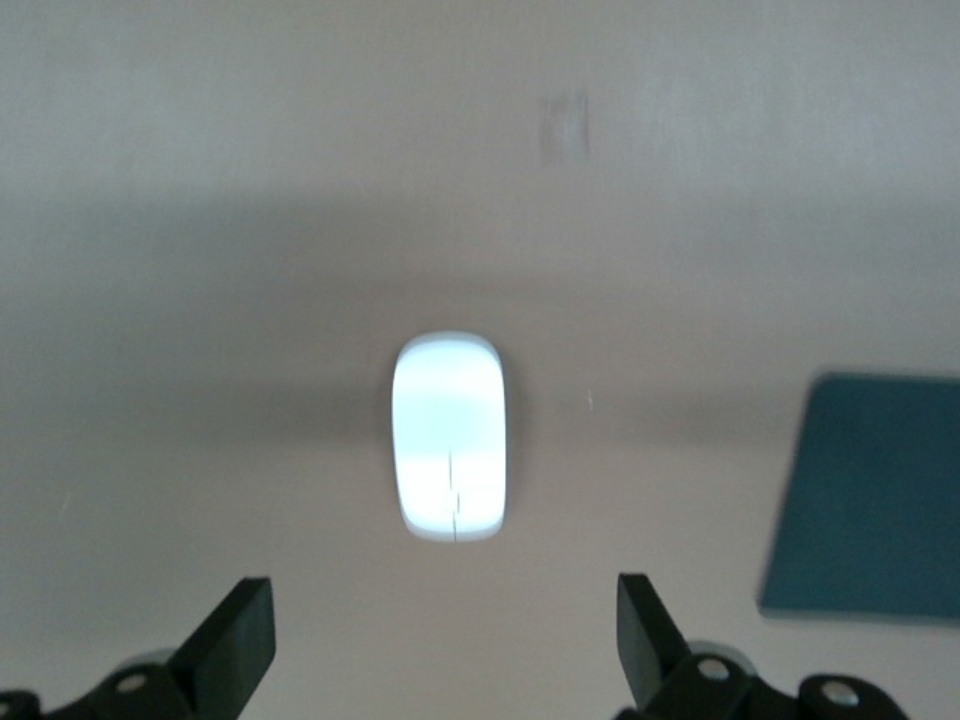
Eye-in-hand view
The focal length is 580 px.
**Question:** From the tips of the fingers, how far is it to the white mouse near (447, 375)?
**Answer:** 151 millimeters

